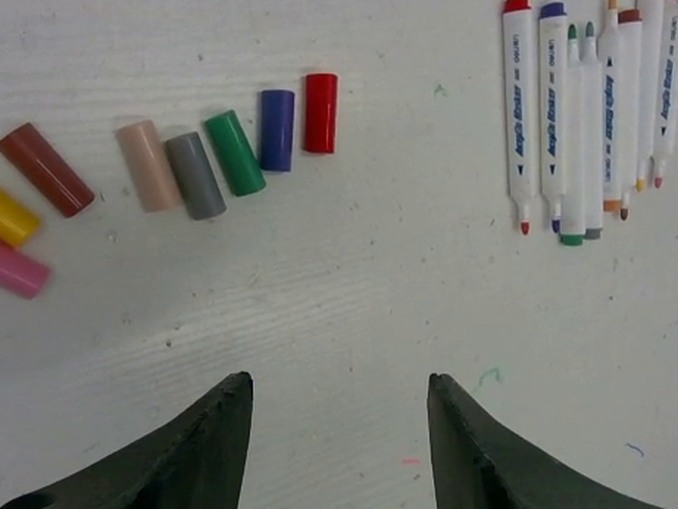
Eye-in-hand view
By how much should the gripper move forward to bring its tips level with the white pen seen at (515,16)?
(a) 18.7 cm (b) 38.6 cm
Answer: a
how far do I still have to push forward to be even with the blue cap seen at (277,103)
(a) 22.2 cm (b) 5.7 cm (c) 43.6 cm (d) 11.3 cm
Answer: d
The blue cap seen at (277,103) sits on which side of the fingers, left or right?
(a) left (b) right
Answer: a
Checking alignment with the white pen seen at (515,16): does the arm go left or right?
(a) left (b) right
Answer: b
